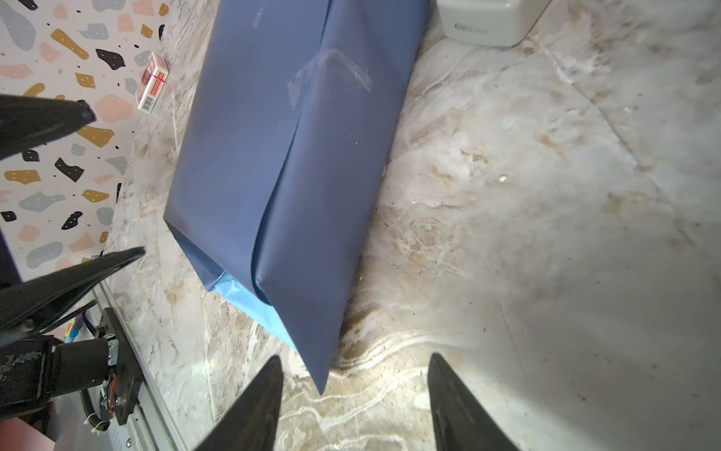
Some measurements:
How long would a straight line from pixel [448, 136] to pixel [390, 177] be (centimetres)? about 4.3 cm
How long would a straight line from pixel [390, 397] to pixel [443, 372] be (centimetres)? about 8.8 cm
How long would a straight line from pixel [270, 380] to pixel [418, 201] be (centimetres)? about 11.9 cm
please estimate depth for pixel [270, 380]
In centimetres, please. about 8.0 cm
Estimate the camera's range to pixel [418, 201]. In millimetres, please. about 159 mm
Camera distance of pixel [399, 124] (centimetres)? about 17.6 cm
